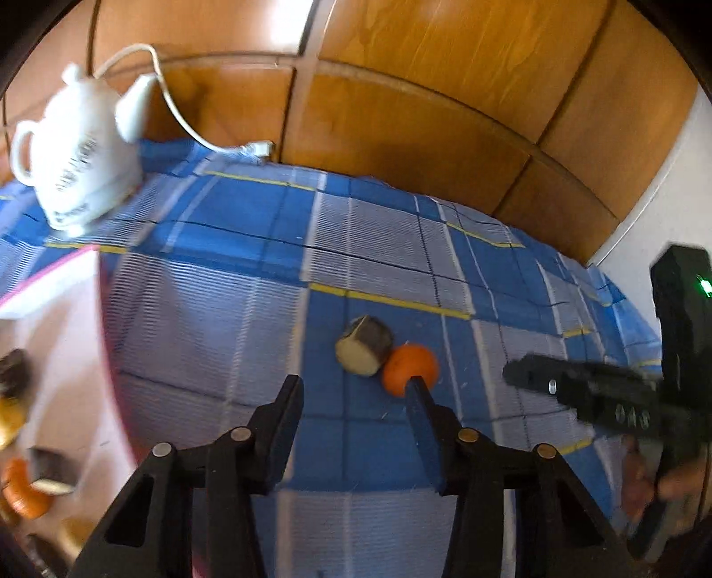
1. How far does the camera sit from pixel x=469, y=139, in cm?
about 33.2 centimeters
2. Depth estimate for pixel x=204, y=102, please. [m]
about 0.261 meters
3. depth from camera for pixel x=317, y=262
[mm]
about 248 millimeters
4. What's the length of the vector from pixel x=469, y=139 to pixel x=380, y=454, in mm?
about 425 millimeters
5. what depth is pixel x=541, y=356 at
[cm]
about 17.3 centimeters
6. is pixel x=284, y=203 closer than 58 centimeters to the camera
yes
